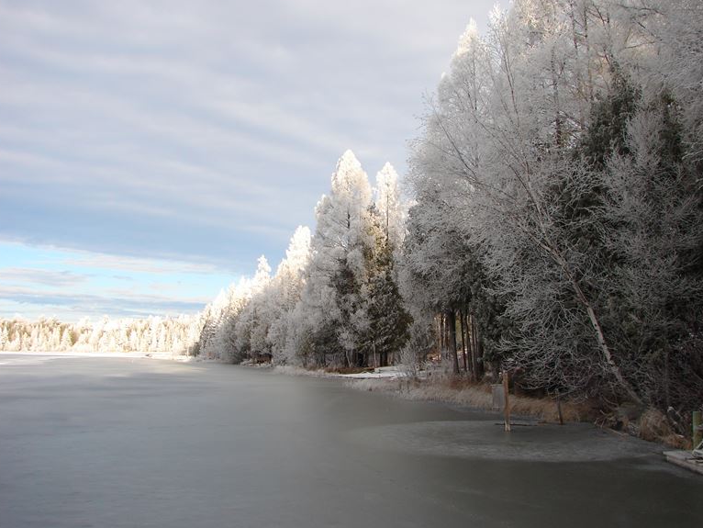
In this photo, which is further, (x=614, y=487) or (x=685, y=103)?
(x=685, y=103)

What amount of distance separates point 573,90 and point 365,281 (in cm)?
2511

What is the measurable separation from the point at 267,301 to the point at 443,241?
1751 inches

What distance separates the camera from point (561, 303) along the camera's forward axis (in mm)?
15035

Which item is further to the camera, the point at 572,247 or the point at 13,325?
the point at 13,325

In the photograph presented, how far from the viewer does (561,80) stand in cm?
1718

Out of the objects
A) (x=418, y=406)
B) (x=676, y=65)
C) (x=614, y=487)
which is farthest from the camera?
(x=418, y=406)

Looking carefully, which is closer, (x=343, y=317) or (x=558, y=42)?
(x=558, y=42)

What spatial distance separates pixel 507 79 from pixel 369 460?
1075 centimetres

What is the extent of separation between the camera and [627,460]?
11137mm

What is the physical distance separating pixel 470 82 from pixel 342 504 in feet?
48.0

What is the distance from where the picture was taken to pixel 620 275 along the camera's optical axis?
1377 centimetres

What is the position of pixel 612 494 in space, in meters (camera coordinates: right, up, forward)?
(3.92, -3.46, 8.69)

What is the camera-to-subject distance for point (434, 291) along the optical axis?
24449mm

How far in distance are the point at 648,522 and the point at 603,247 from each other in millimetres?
8801

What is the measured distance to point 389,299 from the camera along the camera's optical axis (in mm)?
40131

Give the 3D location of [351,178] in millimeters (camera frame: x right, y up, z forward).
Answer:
(40, 6469, 43746)

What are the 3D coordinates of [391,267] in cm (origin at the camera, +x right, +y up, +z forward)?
(284, -26, 4106)

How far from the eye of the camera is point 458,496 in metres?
8.69

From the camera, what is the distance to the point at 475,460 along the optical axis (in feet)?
37.4

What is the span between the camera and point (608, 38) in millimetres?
16362

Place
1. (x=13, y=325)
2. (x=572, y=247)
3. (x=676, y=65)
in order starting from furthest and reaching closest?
(x=13, y=325) > (x=572, y=247) > (x=676, y=65)

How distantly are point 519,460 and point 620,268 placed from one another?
5.41 meters
